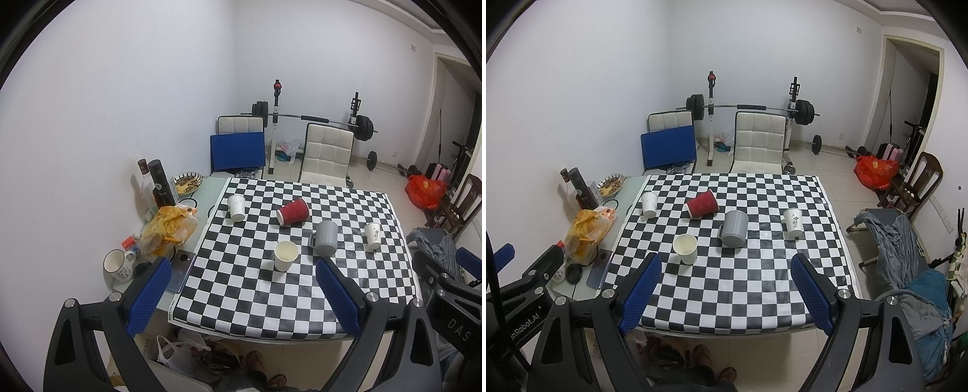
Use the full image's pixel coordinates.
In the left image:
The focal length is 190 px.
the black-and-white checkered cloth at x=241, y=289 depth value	55.0 cm
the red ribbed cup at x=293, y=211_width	8.5 cm
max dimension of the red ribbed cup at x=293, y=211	13.1 cm
